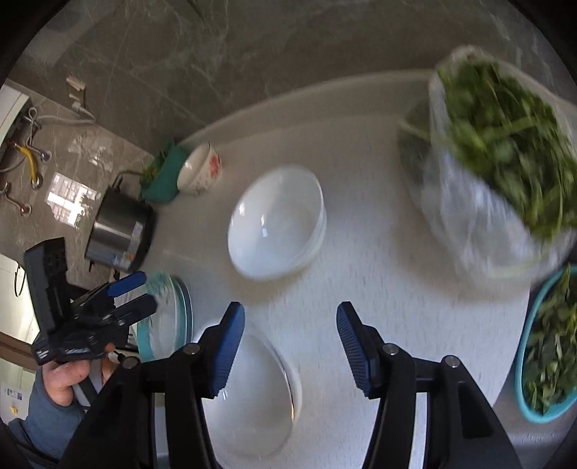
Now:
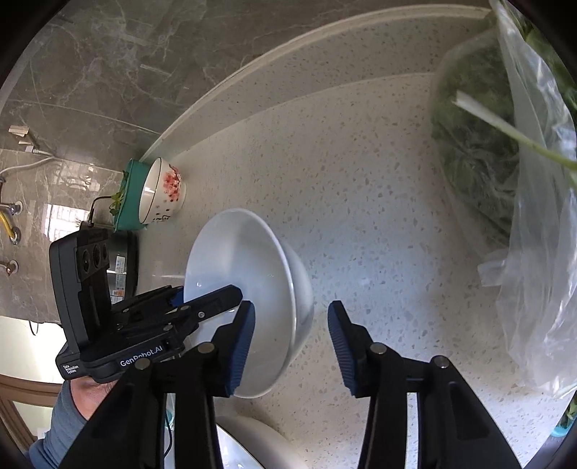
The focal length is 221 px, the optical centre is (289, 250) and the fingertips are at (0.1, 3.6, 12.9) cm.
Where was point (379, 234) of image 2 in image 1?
[363, 199]
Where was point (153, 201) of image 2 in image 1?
[198, 172]
